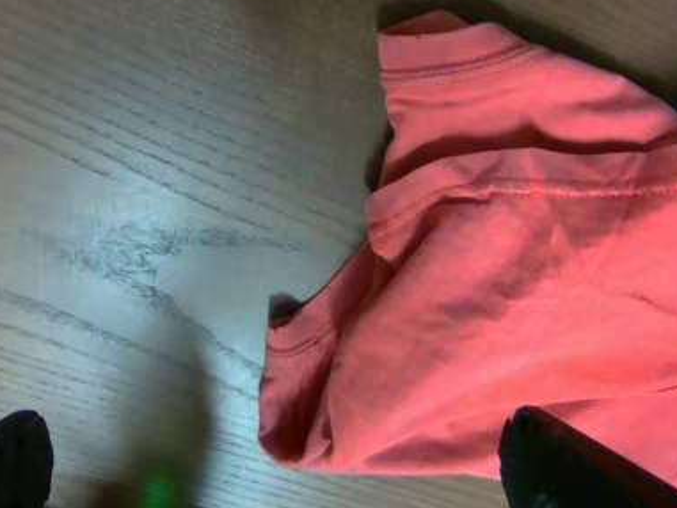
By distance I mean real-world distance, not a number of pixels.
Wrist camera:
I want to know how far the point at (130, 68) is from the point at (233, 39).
roughly 0.044 m
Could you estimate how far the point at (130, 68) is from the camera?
roughly 0.227 m
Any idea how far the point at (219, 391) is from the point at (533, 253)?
roughly 0.163 m
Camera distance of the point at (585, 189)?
roughly 0.254 m
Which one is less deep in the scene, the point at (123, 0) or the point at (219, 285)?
the point at (123, 0)
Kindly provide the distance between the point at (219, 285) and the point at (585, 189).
roughly 0.166 m
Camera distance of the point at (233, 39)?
roughly 0.229 m
